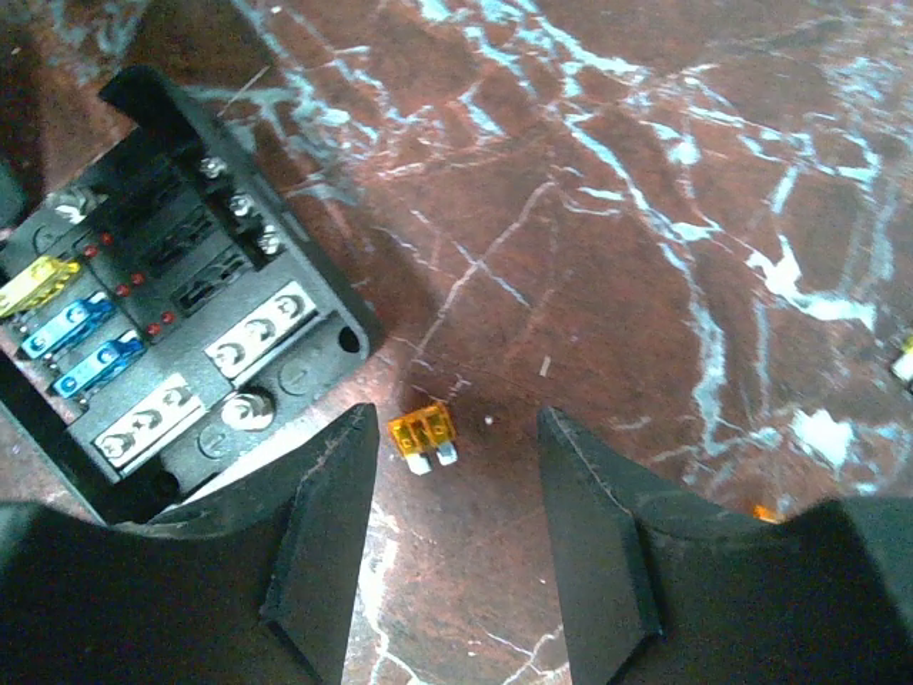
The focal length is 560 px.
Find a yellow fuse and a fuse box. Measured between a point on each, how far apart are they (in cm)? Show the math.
Yellow fuse: pixel (39, 284), depth ~ 13.4 cm
Fuse box: pixel (176, 317), depth ~ 14.3 cm
Difference across the image ~ 3.0 cm
Depth difference = 14.3 - 13.4 = 0.9 cm
Straight-line distance = sqrt(difference across the image**2 + depth difference**2) = sqrt(3.0**2 + 0.9**2) = 3.1 cm
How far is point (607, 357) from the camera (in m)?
0.167
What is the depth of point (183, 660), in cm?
5.3
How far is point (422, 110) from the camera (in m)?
0.160
